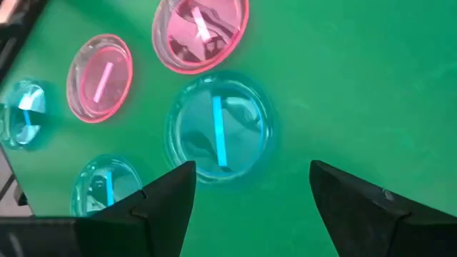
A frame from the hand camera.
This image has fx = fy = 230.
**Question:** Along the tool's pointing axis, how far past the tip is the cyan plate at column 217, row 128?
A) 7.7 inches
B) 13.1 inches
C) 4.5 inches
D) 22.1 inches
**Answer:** A)

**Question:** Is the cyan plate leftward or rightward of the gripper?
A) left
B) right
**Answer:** A)

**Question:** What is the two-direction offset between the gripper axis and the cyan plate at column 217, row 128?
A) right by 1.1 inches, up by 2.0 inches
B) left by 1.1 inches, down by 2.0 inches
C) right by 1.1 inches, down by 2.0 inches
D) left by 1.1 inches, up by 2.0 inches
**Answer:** B)

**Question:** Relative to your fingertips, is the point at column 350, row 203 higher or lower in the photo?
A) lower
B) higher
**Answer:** A)

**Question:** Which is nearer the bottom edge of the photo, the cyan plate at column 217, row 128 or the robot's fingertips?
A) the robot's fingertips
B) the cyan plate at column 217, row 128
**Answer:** A)

